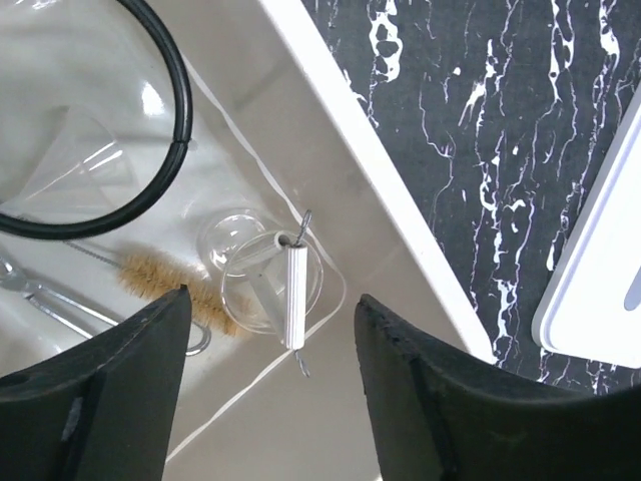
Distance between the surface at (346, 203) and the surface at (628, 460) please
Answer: Between the surface at (346, 203) and the surface at (628, 460), the distance is 5.6 inches.
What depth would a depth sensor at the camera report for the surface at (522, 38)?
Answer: The distance between the camera and the surface at (522, 38) comes out to 13.6 inches.
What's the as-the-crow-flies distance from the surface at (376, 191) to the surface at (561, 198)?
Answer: Going straight from the surface at (376, 191) to the surface at (561, 198) covers 13.0 inches.
